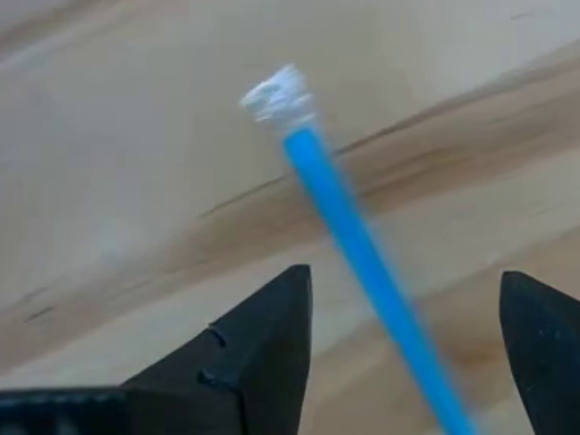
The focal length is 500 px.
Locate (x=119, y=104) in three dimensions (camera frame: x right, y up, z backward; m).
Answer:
(-0.040, 0.027, -0.127)

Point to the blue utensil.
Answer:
(363, 269)

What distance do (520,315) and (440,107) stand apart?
55mm

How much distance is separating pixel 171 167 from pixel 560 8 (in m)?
0.10

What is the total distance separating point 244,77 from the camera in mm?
122

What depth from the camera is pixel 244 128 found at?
0.412 feet

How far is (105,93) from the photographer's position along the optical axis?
12.6 centimetres

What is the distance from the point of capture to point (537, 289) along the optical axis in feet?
0.29

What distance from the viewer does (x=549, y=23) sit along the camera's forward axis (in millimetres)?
109

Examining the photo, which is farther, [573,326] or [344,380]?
[344,380]

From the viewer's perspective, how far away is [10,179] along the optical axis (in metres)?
0.14

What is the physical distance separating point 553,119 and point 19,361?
0.523 ft

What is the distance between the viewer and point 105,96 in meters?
0.13

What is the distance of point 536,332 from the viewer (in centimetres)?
8.3

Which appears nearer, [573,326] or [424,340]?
[573,326]

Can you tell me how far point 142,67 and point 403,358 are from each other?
10.4 centimetres

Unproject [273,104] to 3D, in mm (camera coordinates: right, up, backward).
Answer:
(-4, 28, -123)

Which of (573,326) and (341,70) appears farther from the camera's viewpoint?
(341,70)
